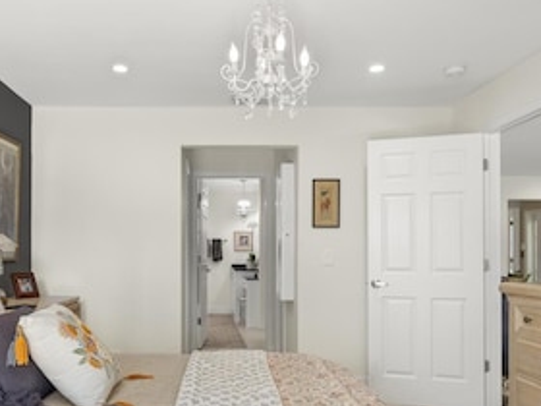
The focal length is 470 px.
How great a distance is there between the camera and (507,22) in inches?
115

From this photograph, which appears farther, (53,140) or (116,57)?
(53,140)

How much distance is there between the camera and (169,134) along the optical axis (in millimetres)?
4111

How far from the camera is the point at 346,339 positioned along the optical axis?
4.06m

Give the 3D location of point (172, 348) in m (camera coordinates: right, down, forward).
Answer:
(-0.87, 1.29, 3.89)

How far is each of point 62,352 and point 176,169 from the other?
2.75 m

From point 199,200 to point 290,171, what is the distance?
1990 mm

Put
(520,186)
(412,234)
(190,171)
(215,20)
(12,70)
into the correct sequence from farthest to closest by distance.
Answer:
(520,186) → (190,171) → (412,234) → (12,70) → (215,20)

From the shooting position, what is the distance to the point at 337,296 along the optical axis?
4.12 m

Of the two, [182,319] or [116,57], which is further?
[182,319]

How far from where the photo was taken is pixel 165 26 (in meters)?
2.72

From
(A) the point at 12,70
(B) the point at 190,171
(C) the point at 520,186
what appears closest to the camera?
(A) the point at 12,70

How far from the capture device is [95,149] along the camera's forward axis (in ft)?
13.2

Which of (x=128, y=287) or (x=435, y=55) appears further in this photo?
(x=128, y=287)

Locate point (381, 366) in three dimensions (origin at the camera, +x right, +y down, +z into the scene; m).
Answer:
(0.87, 1.34, 3.77)

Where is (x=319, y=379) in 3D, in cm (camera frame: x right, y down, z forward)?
(18, 69, 176)

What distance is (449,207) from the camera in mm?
3813

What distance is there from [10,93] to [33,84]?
239mm

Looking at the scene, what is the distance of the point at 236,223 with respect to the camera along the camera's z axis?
957 centimetres

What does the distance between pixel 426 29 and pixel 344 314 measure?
2264mm

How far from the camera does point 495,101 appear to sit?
381 centimetres

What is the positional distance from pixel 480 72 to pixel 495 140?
514 millimetres

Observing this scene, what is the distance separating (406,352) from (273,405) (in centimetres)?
260
